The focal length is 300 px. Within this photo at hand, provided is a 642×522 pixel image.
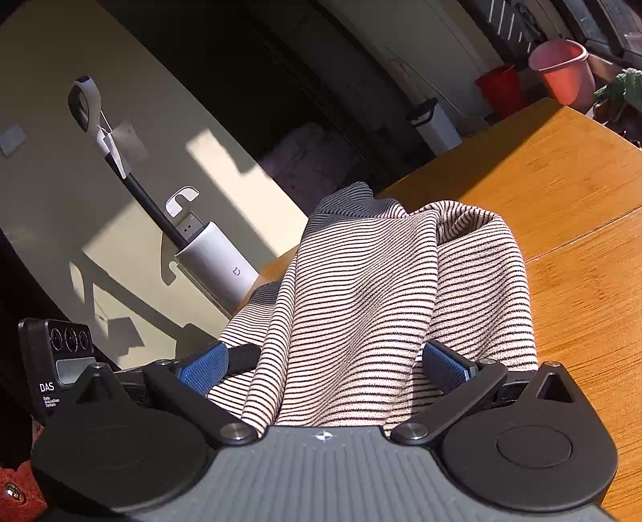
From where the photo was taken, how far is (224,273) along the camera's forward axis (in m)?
0.543

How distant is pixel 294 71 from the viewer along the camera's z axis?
1.356 meters

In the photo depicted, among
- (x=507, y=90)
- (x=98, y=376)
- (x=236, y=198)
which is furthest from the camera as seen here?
(x=507, y=90)

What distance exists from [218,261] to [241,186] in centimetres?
42.9

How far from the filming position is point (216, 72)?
4.585ft

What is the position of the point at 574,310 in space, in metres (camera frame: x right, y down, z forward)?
(0.114, 0.017, 0.100)

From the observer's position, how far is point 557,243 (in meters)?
0.132

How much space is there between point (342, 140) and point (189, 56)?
1.356 meters

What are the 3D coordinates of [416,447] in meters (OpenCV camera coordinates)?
(0.020, 0.037, 0.054)

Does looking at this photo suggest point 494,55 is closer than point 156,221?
No

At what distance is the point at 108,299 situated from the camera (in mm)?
581

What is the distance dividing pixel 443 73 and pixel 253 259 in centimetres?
189.8

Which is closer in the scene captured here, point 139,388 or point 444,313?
point 139,388

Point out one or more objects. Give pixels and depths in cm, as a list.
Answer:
- white stick vacuum (213, 256): 52.5 cm

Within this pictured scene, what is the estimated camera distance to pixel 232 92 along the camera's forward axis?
1525mm

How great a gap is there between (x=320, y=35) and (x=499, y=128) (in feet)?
7.151

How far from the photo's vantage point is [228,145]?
87.3 centimetres

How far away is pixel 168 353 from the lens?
0.655 meters
